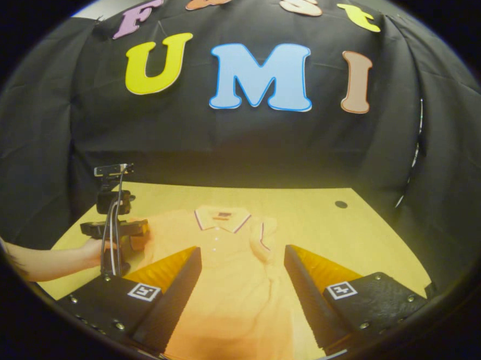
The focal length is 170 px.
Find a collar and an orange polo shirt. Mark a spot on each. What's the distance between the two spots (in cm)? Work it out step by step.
Collar: at (213, 216), depth ~ 51.6 cm
Orange polo shirt: at (231, 231), depth ~ 46.1 cm
Difference in the image plane ~ 6.5 cm
Depth difference = 51.6 - 46.1 = 5.5 cm
Distance = sqrt(difference in the image plane**2 + depth difference**2) = sqrt(6.5**2 + 5.5**2) = 8.5 cm
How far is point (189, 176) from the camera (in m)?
0.68
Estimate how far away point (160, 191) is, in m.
0.64
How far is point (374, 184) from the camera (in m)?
0.64
